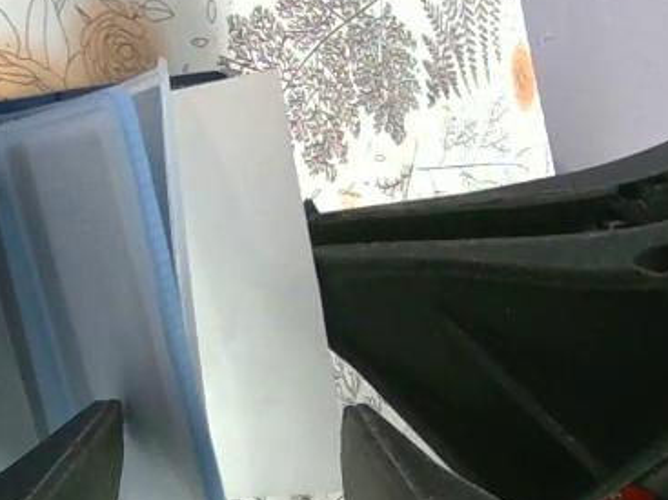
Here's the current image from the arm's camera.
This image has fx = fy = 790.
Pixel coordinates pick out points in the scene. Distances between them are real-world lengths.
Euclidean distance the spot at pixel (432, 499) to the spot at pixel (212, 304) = 8 cm.
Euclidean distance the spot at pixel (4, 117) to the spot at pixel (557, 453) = 14 cm.
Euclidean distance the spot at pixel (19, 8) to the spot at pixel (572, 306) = 14 cm.
